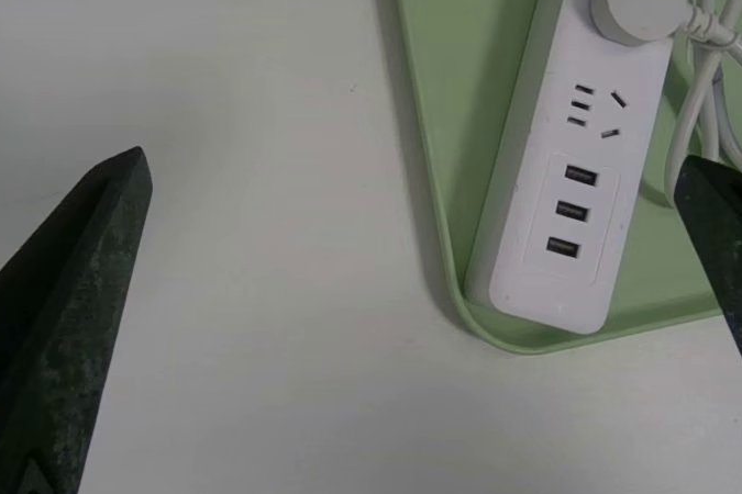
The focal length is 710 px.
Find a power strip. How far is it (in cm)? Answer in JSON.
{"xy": [564, 184], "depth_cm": 26.5}
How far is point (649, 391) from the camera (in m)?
0.299
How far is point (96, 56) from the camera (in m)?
0.276
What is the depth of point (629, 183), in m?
0.269
